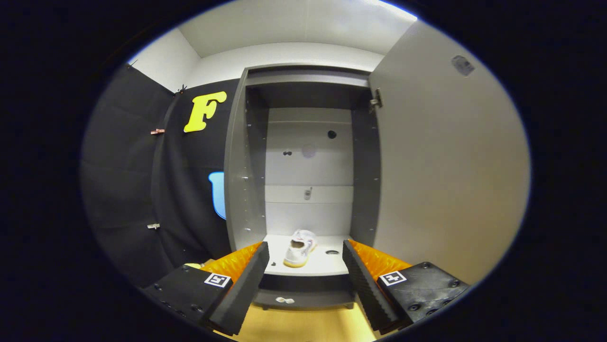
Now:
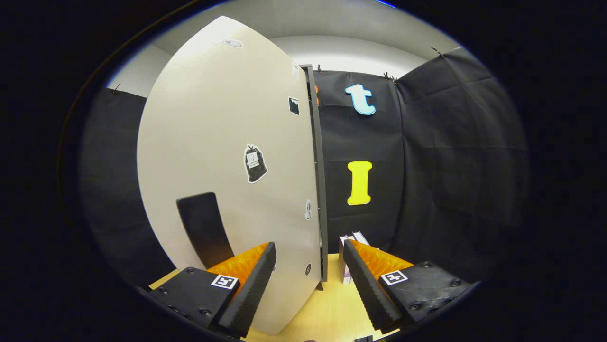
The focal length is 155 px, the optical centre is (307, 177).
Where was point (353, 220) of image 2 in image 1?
hidden
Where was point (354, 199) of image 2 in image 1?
hidden
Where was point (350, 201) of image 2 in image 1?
hidden
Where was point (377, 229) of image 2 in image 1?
hidden
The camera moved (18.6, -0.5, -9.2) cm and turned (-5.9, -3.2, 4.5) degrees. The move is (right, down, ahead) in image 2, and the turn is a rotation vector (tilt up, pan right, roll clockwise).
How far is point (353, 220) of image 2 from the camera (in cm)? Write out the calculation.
Match in image 1: hidden, so can't triangulate
Depth by eye: about 91.2 cm
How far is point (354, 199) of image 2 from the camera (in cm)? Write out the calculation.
Match in image 1: hidden, so can't triangulate
Depth by eye: about 90.3 cm
